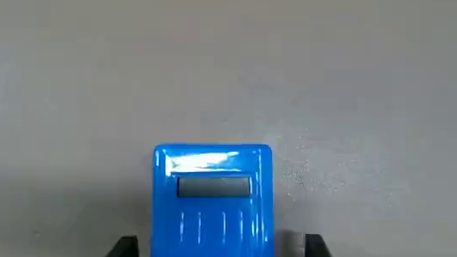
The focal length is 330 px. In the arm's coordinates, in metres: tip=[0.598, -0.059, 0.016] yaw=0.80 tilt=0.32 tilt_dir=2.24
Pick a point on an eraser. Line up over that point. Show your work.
Eraser: pixel (212, 202)
Spot straight below the gripper: (224, 241)
Error right in the picture ≈ -0.005 m
Error up in the picture ≈ 0.019 m
Picture right, in the arm's axes = (cos(yaw), sin(yaw)) = (cos(0.80), sin(0.80)) = (0.697, 0.717)
Picture up, in the arm's axes = (-sin(yaw), cos(yaw)) = (-0.717, 0.697)
Move = error right × picture right + error up × picture up = -0.005 × (0.697, 0.717) + 0.019 × (-0.717, 0.697) = (-0.017, 0.010) m
Target = tip + move = (0.598, -0.059) + (-0.017, 0.010) = (0.581, -0.049) m
Length of the move = √((-0.017)² + 0.010²) = 0.01972 m
Lined up before the move (within 0.02 m)? 0.01972 < 0.02, so yes
